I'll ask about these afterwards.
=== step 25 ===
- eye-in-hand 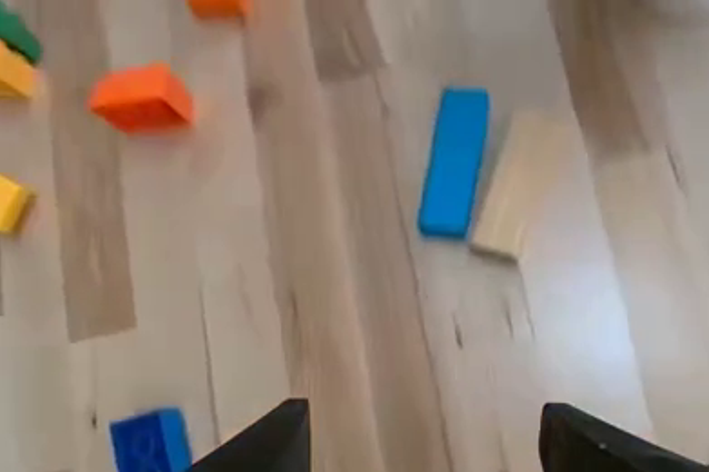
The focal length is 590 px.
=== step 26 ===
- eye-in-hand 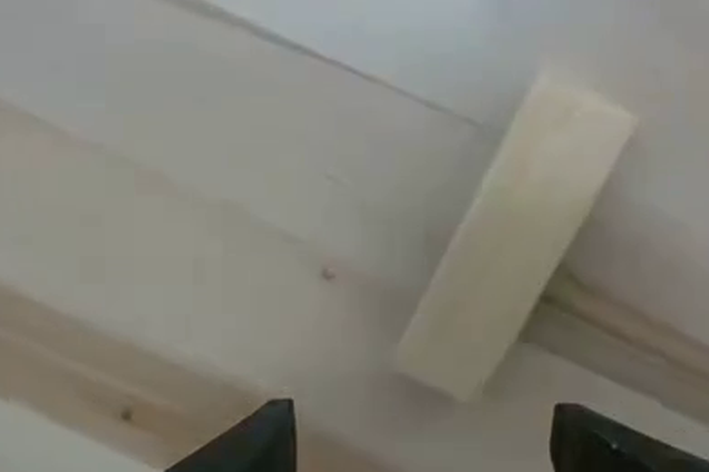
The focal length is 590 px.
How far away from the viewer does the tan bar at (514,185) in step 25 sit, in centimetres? Roughly 30.7 cm
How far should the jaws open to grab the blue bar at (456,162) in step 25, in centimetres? Roughly 2.8 cm
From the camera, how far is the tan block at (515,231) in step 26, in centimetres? Roughly 15.0 cm
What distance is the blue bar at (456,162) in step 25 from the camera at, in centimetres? Roughly 30.3 cm
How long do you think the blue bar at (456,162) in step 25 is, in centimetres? Roughly 8.0 cm
